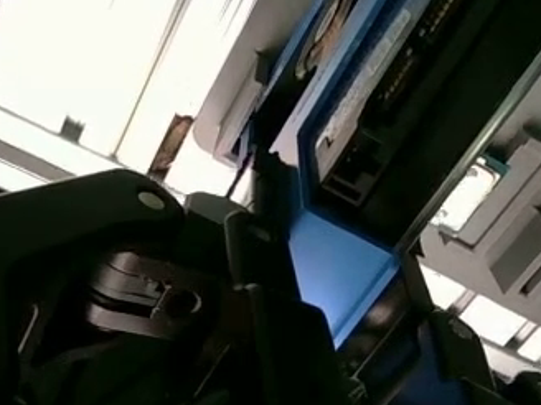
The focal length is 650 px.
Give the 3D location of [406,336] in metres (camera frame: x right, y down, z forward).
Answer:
(0.025, 0.025, 0.120)

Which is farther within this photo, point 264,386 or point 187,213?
point 187,213

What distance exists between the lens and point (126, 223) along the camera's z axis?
0.328 ft

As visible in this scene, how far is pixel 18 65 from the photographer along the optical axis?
272 millimetres

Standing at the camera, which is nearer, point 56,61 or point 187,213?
point 187,213

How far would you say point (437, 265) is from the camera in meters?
0.30

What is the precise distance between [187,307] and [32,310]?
0.03 meters

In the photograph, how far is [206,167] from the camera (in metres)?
0.29

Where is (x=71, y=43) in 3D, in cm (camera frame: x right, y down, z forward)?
(-7.9, -6.3, 26.8)

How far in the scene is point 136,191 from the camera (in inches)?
4.30

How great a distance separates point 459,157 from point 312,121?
0.04m

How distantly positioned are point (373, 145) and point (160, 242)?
0.149ft

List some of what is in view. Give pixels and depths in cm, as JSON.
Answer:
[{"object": "disk", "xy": [414, 58], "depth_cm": 12.4}]

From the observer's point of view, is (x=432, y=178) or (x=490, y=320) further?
(x=490, y=320)

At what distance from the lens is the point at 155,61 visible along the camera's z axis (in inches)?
10.67

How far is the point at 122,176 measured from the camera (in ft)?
0.36

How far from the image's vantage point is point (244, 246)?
0.355 feet

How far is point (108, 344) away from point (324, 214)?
0.05 meters
